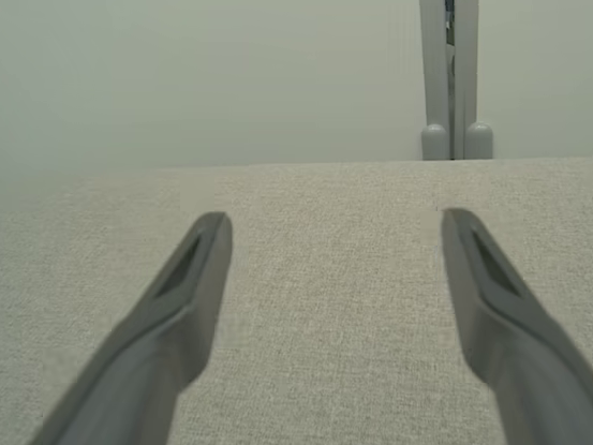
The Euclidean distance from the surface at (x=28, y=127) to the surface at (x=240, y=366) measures 90.7 cm.
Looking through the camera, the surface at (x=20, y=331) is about 36.4 cm away.
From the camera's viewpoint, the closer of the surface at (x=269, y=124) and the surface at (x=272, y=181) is the surface at (x=272, y=181).
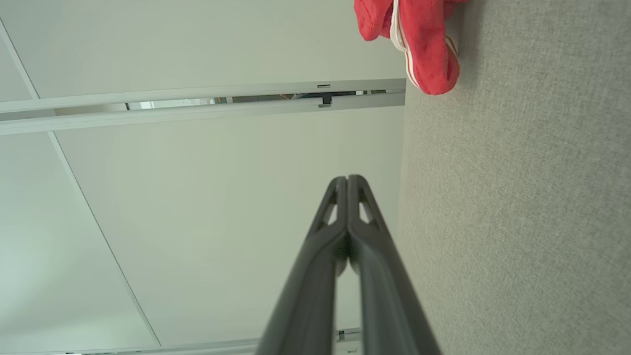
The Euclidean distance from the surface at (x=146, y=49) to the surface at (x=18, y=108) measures 38.1 cm.
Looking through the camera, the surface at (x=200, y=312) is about 119.1 cm away.
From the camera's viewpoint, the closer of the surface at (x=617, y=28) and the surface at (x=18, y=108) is the surface at (x=617, y=28).
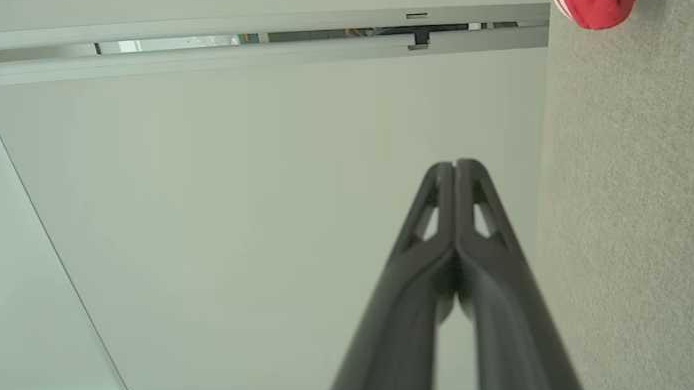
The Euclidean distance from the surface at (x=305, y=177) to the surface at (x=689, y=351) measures 77.5 cm.
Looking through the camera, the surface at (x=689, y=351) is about 22.6 cm away.
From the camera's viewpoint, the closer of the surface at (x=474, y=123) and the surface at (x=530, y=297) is the surface at (x=530, y=297).
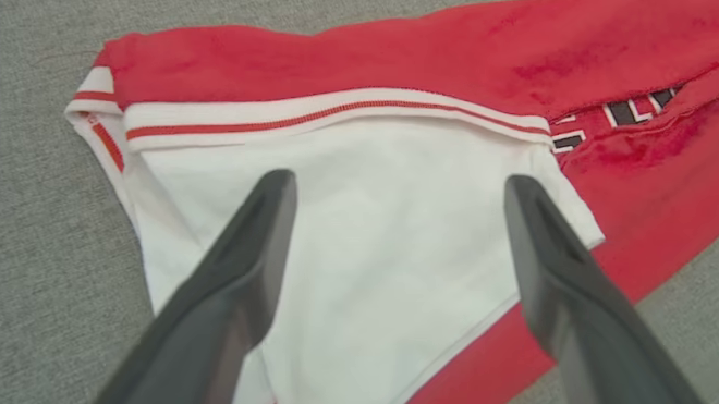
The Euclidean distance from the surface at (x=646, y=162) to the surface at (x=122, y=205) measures 22.8 cm.
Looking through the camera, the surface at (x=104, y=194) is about 19.3 cm away.
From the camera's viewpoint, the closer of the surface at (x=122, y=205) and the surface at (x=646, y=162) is the surface at (x=122, y=205).
